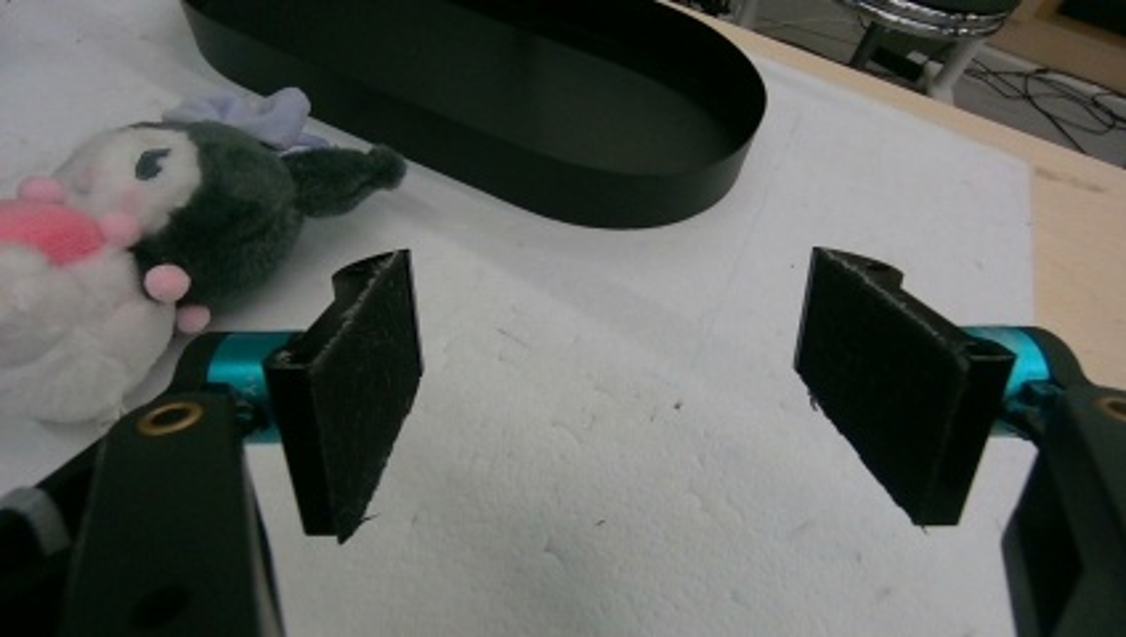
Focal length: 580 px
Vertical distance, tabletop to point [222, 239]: 4 centimeters
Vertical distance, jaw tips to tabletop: 7 centimeters
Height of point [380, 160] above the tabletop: 3 centimeters
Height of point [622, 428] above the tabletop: 0 centimeters
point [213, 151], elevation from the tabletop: 5 centimeters
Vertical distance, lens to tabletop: 16 centimeters
